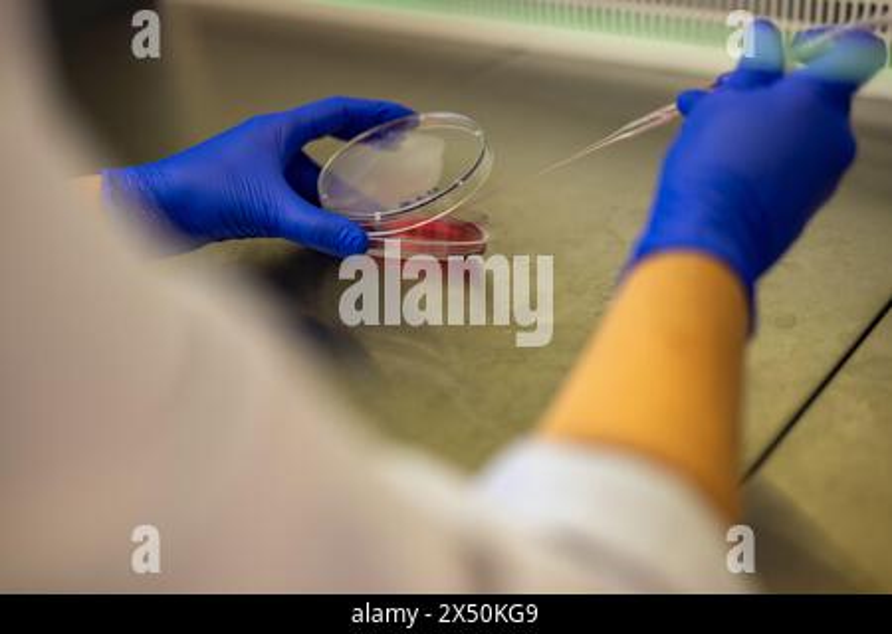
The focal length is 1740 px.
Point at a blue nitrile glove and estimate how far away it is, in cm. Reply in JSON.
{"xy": [254, 181], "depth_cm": 98.5}
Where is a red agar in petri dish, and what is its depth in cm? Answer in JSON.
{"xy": [437, 240], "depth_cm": 99.1}
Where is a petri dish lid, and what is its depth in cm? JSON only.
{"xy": [407, 173], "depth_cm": 101.9}
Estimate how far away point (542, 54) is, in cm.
117.6
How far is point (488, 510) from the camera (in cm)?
62.8
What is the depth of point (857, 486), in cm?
84.1
